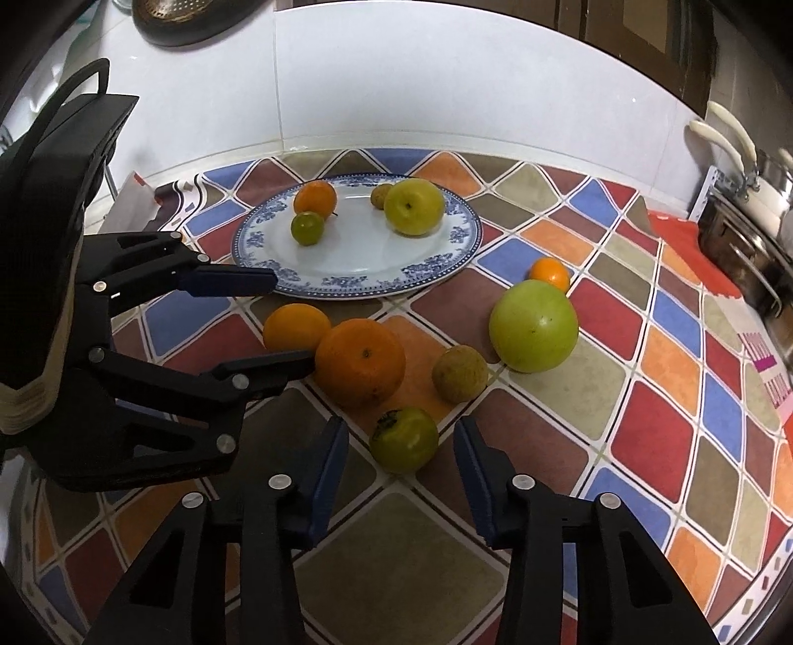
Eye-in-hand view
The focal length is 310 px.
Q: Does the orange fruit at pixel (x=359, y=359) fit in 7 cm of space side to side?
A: Yes
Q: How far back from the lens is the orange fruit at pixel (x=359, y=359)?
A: About 12.8 cm from the camera.
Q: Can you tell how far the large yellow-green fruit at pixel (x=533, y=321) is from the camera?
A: Approximately 13.8 cm.
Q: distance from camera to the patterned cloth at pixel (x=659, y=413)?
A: That's 14.6 cm.
